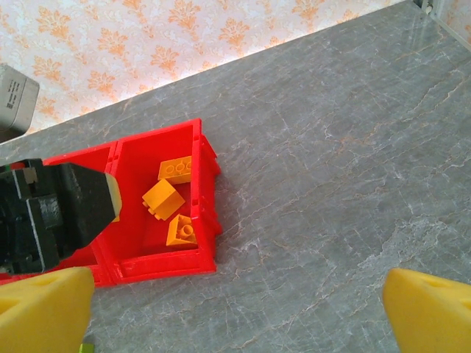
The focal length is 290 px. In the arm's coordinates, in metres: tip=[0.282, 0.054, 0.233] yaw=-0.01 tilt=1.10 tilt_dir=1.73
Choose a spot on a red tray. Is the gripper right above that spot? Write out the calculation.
Red tray: pixel (129, 253)
Going straight down, the gripper lands at: (314, 344)
Gap right in the image ≈ -0.199 m
Gap up in the image ≈ 0.098 m
Image right, in the arm's axes = (cos(yaw), sin(yaw)) = (cos(-0.01), sin(-0.01)) = (1.000, -0.010)
Image up, in the arm's axes = (-sin(yaw), cos(yaw)) = (0.010, 1.000)
Move = gap right · image right + gap up · image up = -0.199 · (1.000, -0.010) + 0.098 · (0.010, 1.000) = (-0.198, 0.100) m
Goal = tip + move = (0.282, 0.054) + (-0.198, 0.100) = (0.084, 0.154) m
Length of the move = √((-0.198)² + 0.100²) = 0.222 m
Lined up (within 0.02 m)? 0.222 ≥ 0.02, so no
